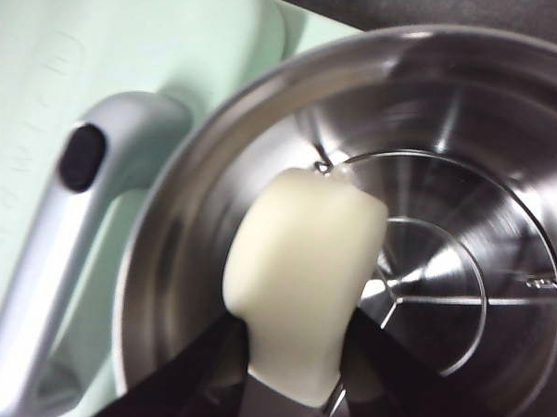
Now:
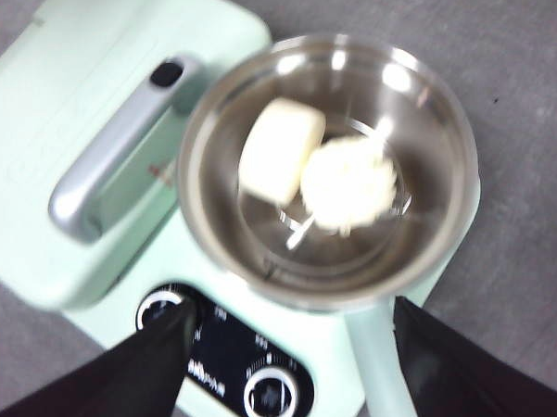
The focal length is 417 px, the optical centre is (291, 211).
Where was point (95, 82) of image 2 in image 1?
[19, 145]
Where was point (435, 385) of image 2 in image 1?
on the gripper
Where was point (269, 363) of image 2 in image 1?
out of view
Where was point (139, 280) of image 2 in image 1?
hidden
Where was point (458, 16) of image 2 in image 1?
out of view
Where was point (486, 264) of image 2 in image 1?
out of view
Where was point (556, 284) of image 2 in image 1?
out of view
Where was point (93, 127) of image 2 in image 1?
[33, 221]
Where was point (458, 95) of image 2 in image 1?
out of view
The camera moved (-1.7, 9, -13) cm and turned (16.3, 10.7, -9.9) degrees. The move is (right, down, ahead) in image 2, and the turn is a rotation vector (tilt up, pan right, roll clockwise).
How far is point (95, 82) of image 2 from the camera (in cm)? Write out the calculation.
Same point in image 1: (19, 145)
Lens distortion: small
Without the rotation = (19, 145) rotated by (-16.3, -10.7, 9.9) degrees = (-93, 204)
Shift in x = -93 - 95 = -188 px
Pixels from centre = -93 - 291 = -384 px
Depth = (focal length * move right - pixels from centre * move ahead) / shift = (417 * (-1.7) - (-384) * (-13)) / (-188) = (-708.9 - 4992) / (-188) = -5700.9 / (-188) = 30.3 cm
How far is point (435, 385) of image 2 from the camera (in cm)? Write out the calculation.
Same point in image 1: it moves with the camera, so can't triangulate
Estimated depth ~ 9.2 cm
